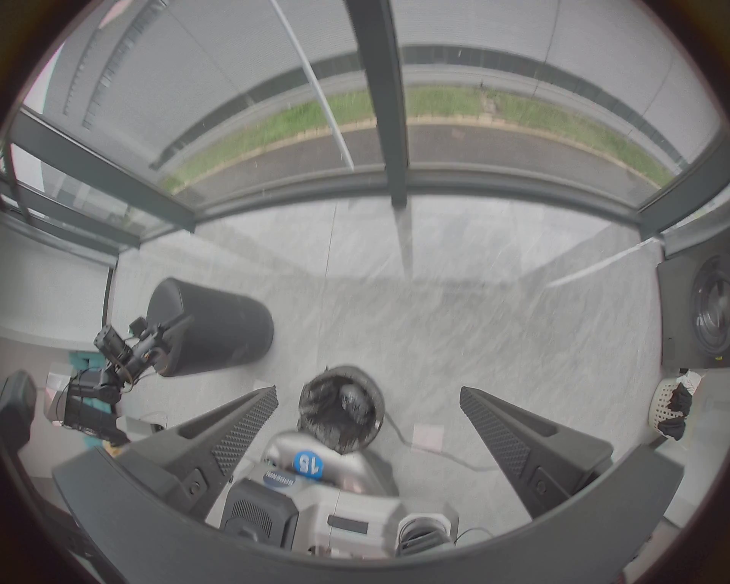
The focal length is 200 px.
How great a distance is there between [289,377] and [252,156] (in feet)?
3.253

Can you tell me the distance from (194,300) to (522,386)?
117.0cm

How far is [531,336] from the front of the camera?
596 mm

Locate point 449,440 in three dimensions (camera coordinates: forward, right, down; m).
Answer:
(0.594, 0.317, 0.554)

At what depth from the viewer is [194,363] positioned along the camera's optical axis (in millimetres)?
460

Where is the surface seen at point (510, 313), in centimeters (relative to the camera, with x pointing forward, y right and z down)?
(63.1, 54.4, 7.5)

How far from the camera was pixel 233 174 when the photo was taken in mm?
789

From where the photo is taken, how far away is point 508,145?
0.511 m

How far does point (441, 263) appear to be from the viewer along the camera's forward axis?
72.3cm

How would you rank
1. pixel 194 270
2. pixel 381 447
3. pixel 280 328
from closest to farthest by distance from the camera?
pixel 381 447 → pixel 280 328 → pixel 194 270

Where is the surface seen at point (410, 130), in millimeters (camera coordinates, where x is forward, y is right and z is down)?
(550, 157, -558)

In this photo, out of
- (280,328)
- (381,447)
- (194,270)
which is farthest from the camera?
(194,270)

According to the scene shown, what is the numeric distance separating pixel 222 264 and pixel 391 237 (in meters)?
0.979

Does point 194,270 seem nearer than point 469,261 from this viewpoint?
No

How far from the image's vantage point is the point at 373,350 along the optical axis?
2.387 feet

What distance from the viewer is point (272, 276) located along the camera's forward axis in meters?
0.894

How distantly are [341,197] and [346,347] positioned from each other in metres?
0.682

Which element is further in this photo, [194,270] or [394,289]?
[194,270]

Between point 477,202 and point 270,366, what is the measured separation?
3.831 ft

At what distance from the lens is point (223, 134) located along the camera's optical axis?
0.531 m

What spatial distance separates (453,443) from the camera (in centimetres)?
58.9

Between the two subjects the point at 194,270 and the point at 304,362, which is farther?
the point at 194,270

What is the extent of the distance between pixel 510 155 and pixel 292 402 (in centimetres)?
135.8
